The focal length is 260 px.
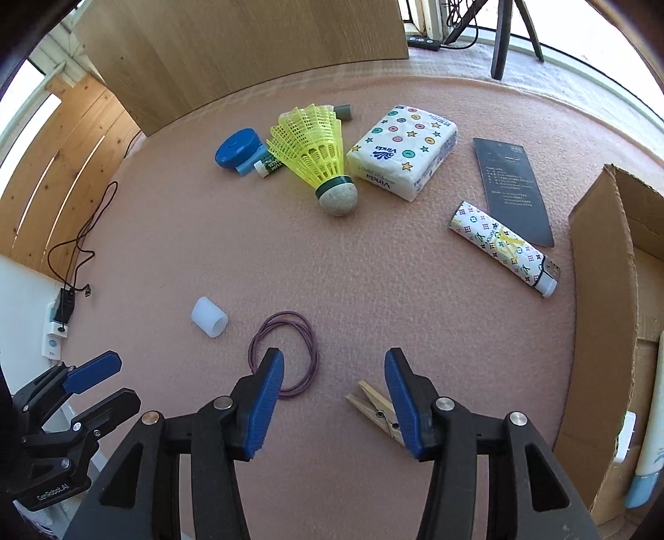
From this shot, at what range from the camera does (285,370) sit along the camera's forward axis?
0.16 metres

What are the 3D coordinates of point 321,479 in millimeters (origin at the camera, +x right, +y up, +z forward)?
(-8, -120, 129)

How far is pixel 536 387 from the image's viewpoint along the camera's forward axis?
109 millimetres

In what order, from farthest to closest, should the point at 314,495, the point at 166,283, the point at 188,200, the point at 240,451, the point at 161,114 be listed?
1. the point at 161,114
2. the point at 188,200
3. the point at 166,283
4. the point at 314,495
5. the point at 240,451

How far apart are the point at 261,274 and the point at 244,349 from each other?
0.06 meters

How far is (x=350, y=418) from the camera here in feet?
0.45

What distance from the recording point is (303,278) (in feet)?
0.56

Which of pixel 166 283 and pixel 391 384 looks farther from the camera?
pixel 166 283

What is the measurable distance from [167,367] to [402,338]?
0.645ft

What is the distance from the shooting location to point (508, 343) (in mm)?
122

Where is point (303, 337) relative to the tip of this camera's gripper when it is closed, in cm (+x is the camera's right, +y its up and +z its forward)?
(-2.0, 0.7, 2.7)

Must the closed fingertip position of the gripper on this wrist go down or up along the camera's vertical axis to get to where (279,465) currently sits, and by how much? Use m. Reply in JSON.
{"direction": "down", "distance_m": 0.080}

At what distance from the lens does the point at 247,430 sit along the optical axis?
66 millimetres

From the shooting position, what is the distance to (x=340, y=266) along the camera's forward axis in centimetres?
16.5

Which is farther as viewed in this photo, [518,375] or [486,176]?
[486,176]

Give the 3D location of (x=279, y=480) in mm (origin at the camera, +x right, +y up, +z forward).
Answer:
(-36, -129, 135)

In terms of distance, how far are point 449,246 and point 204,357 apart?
0.19m

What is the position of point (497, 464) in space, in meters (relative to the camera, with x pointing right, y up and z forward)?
(0.053, -0.056, 0.055)

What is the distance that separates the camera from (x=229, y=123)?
271mm

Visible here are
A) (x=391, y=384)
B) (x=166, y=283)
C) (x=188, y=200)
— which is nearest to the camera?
(x=391, y=384)

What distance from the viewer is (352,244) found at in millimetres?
167

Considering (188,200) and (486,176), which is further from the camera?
(188,200)

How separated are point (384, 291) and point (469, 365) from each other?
0.223ft

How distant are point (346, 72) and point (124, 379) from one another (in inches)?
17.91

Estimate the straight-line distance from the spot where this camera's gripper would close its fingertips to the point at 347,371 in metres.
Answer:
0.02

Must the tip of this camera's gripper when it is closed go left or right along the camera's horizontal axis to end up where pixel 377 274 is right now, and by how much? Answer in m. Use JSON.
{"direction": "right", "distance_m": 0.026}

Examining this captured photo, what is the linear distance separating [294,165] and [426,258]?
0.11m
